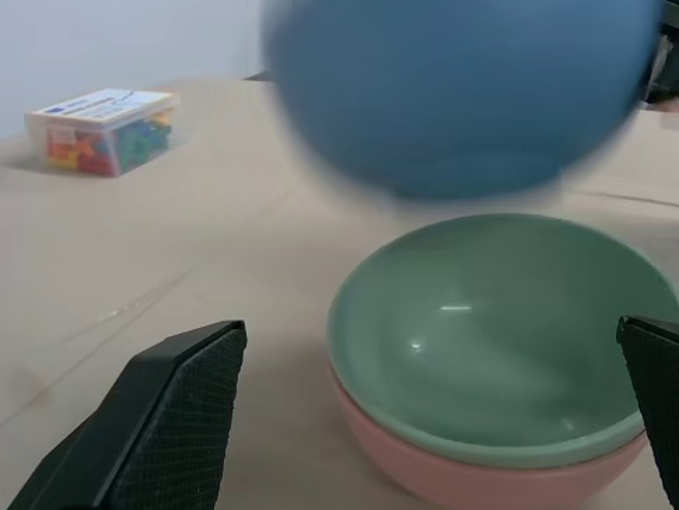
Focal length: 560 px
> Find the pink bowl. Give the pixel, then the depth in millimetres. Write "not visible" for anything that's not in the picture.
x=494, y=477, 160 millimetres
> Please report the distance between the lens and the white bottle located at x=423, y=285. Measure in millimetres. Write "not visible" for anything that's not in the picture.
not visible
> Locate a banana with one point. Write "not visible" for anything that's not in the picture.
not visible
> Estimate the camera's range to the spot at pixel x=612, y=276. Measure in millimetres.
Looks like 227 millimetres.
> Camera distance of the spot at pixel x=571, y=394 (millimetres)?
The spot at pixel x=571, y=394 sits about 233 millimetres away.
